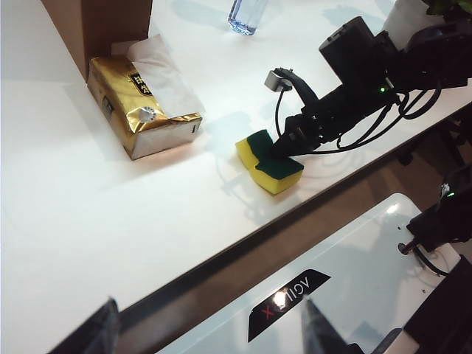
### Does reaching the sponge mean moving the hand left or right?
right

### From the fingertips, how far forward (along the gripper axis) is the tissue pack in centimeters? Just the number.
33.0

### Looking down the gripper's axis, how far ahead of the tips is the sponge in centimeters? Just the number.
36.4

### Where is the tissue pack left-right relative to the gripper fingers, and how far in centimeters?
left: 11.4

